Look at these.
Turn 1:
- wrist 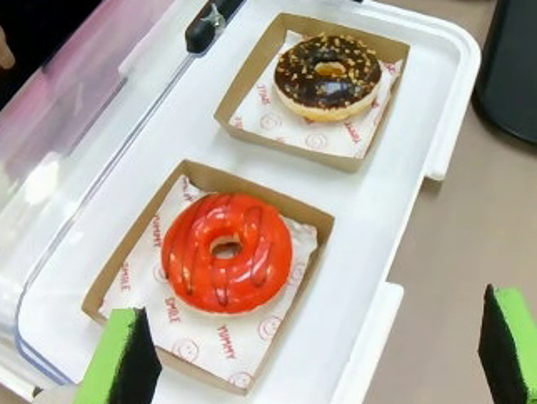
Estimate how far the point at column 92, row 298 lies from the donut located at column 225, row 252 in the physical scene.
4.0 inches
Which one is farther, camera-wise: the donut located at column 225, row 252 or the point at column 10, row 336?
the donut located at column 225, row 252
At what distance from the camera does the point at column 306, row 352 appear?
16.2 inches
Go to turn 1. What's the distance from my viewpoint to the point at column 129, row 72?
11.8 inches
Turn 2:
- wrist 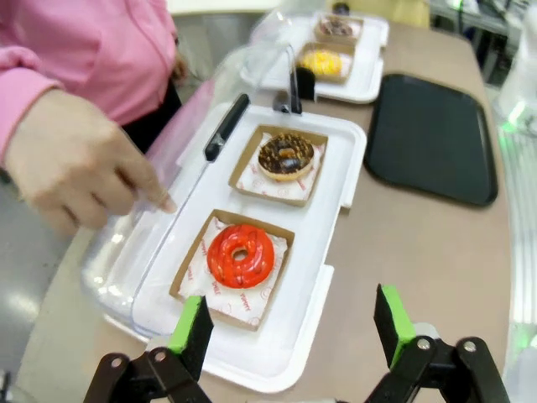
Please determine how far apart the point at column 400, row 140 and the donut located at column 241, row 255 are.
14.4 inches
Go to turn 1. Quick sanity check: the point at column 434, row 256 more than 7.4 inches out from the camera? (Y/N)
Y
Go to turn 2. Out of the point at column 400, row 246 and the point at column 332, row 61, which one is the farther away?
the point at column 332, row 61
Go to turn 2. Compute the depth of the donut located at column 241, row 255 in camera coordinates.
16.7 inches
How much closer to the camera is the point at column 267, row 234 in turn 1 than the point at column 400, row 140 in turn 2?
4.4 inches
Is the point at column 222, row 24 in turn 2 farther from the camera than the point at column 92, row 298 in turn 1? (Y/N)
Y
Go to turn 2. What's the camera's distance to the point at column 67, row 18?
15.4 inches
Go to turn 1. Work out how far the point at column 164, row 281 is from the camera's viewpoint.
17.4 inches
